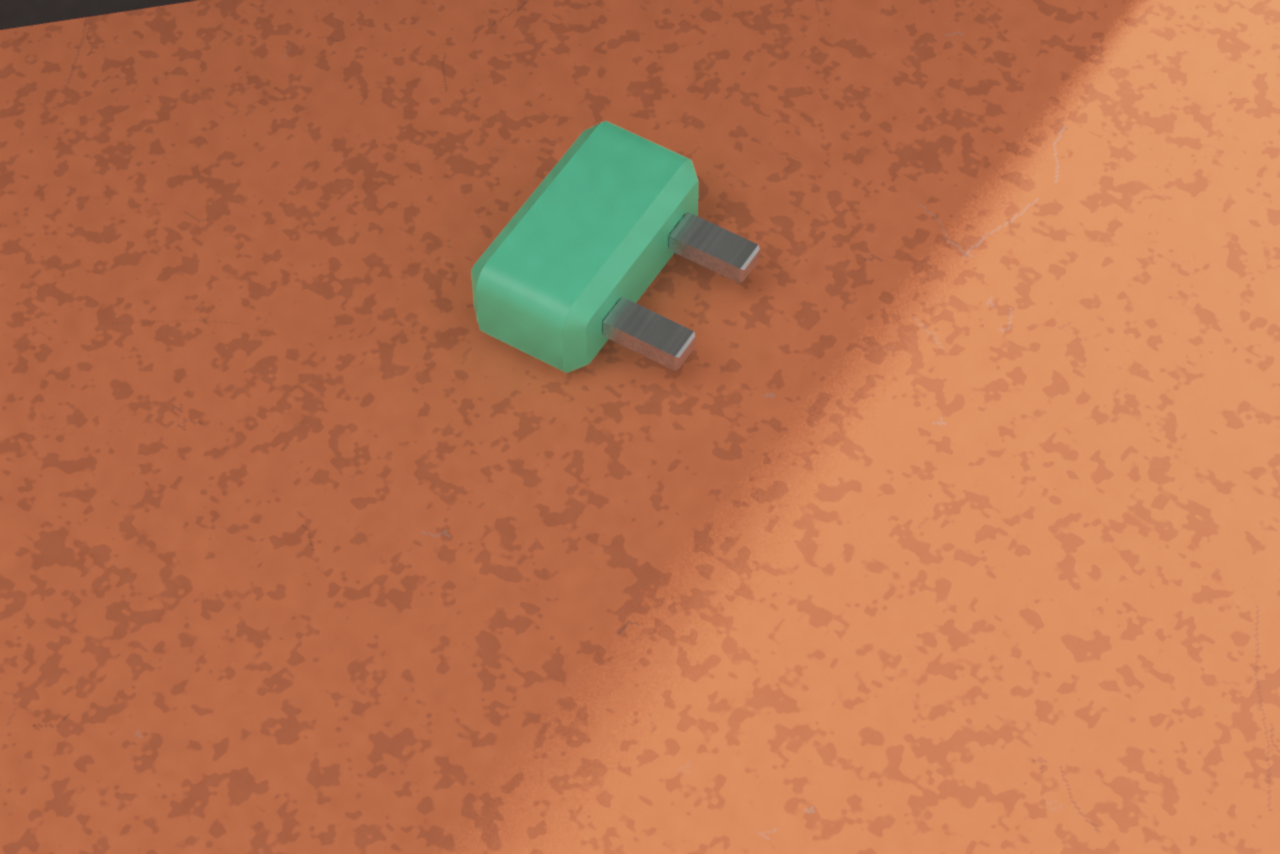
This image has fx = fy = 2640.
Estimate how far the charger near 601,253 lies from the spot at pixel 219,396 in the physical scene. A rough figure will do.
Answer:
Best guess: 7 centimeters.
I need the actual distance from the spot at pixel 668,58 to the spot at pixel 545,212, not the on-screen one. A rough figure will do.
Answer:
6 centimeters or so.
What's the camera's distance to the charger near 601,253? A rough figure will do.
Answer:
Maybe 45 centimeters.
